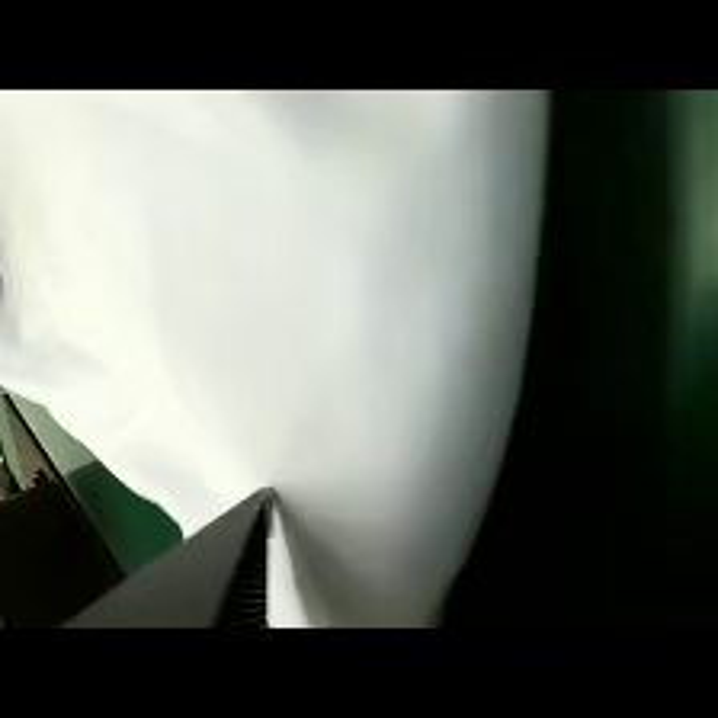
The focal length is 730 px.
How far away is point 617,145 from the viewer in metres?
0.084

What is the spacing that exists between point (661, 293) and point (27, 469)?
491mm

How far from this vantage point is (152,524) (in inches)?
12.32

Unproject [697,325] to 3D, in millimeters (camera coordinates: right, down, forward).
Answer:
(44, -8, 84)

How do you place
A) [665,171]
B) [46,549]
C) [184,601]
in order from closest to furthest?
1. [665,171]
2. [184,601]
3. [46,549]

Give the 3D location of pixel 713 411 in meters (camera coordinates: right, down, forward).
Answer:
(0.047, 0.002, 0.086)

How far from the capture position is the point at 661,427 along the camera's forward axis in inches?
3.64

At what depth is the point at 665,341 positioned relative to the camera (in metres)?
0.088

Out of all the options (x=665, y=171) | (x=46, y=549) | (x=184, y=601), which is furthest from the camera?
(x=46, y=549)

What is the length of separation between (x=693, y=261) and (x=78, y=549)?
19.09 inches

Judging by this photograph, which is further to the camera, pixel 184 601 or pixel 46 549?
pixel 46 549

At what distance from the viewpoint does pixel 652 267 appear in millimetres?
86

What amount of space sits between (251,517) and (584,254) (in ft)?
0.270

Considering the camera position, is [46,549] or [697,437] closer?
[697,437]

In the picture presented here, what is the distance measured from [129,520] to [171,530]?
0.196ft

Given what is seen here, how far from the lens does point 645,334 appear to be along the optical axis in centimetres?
8.9

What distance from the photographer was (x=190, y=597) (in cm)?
11.3

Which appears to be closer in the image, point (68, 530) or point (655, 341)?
point (655, 341)

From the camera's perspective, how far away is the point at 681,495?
9.4 centimetres

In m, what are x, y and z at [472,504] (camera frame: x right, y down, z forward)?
(0.028, 0.018, 0.127)

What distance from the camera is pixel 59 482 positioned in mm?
464
